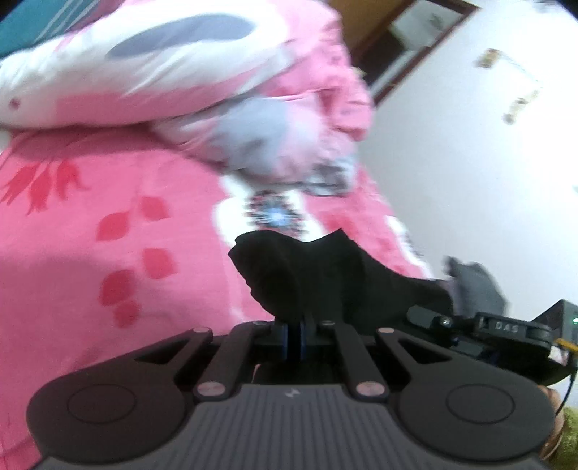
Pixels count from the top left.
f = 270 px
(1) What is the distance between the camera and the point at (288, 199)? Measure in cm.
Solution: 55.5 centimetres
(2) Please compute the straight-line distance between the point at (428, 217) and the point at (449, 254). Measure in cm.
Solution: 27.5 centimetres
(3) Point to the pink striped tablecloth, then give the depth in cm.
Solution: I don't see any pink striped tablecloth in this image.
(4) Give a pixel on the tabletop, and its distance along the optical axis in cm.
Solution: I can't see the tabletop here.
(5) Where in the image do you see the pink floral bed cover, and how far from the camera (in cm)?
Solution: (108, 224), 28.5 centimetres
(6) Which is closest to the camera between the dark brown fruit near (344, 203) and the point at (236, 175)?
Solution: I don't see any dark brown fruit in this image.
